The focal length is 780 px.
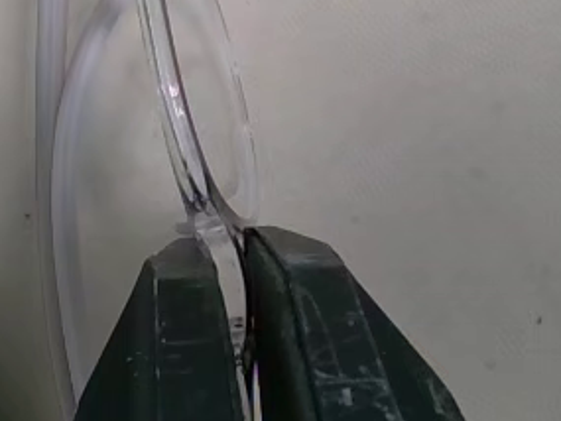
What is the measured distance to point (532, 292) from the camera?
114 mm

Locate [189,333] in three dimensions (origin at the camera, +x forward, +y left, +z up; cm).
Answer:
(7.3, 0.9, -1.1)

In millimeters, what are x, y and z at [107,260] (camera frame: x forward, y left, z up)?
(118, 27, -8)

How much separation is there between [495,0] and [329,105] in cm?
2.9

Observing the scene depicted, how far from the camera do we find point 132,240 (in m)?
0.12

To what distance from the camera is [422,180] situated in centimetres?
11.8

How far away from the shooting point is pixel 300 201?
119 millimetres

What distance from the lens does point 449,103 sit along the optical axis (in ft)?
0.39

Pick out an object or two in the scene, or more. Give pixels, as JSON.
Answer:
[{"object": "thin clear-lensed wire-framed glasses", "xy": [172, 120]}]

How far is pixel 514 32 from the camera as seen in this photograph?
120mm

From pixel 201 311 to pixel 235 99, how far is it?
0.05m

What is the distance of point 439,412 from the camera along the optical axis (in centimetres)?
7.0

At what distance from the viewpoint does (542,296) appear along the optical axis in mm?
114

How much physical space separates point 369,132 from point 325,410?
0.06 metres
